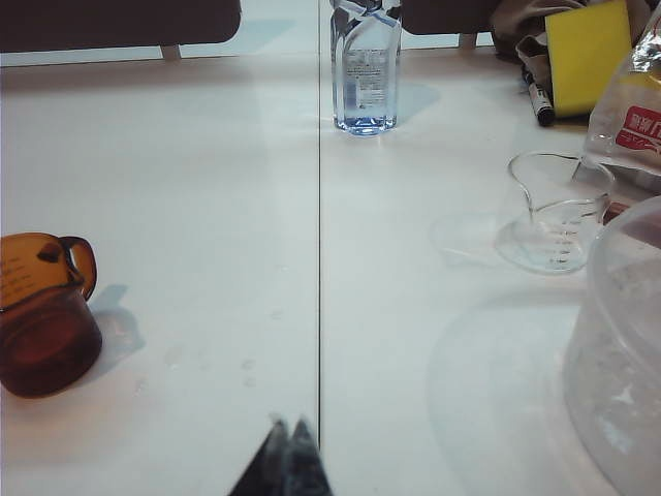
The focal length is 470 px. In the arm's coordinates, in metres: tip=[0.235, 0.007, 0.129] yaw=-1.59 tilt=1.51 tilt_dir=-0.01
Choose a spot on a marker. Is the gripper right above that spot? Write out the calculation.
Marker: pixel (542, 107)
Spot straight below the gripper: below the image
Gap right in the image ~ 0.194 m
Gap up in the image ~ 0.390 m
Image right, in the arm's axes = (cos(yaw), sin(yaw)) = (cos(-1.59), sin(-1.59)) = (-0.019, -1.000)
Image up, in the arm's axes = (-sin(yaw), cos(yaw)) = (1.000, -0.019)
Move = gap right * image right + gap up * image up = 0.194 * (-0.019, -1.000) + 0.390 * (1.000, -0.019) = (0.386, -0.201) m
Goal = tip + move = (0.235, 0.007) + (0.386, -0.201) = (0.621, -0.194) m
Length of the move = sqrt(0.386**2 + (-0.201)**2) = 0.435 m
Lined up (within 0.02 m)? 0.435 >= 0.02, so no
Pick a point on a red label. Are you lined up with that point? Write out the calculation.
Red label: pixel (641, 129)
Spot straight below the gripper: below the image
Gap right in the image ~ 0.217 m
Gap up in the image ~ 0.267 m
Image right, in the arm's axes = (cos(yaw), sin(yaw)) = (cos(-1.59), sin(-1.59)) = (-0.019, -1.000)
Image up, in the arm's axes = (-sin(yaw), cos(yaw)) = (1.000, -0.019)
Move = gap right * image right + gap up * image up = 0.217 * (-0.019, -1.000) + 0.267 * (1.000, -0.019) = (0.263, -0.222) m
Goal = tip + move = (0.235, 0.007) + (0.263, -0.222) = (0.498, -0.215) m
Length of the move = sqrt(0.263**2 + (-0.222)**2) = 0.344 m
Lined up (within 0.02 m)? 0.344 >= 0.02, so no
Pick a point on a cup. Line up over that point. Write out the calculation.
Cup: pixel (49, 330)
Spot straight below the gripper: below the image
Gap right in the image ~ -0.130 m
Gap up in the image ~ 0.098 m
Image right, in the arm's axes = (cos(yaw), sin(yaw)) = (cos(-1.59), sin(-1.59)) = (-0.019, -1.000)
Image up, in the arm's axes = (-sin(yaw), cos(yaw)) = (1.000, -0.019)
Move = gap right * image right + gap up * image up = -0.130 * (-0.019, -1.000) + 0.098 * (1.000, -0.019) = (0.100, 0.128) m
Goal = tip + move = (0.235, 0.007) + (0.100, 0.128) = (0.335, 0.135) m
Length of the move = sqrt(0.100**2 + 0.128**2) = 0.162 m
Lined up already (within 0.02 m)? 0.162 >= 0.02, so no
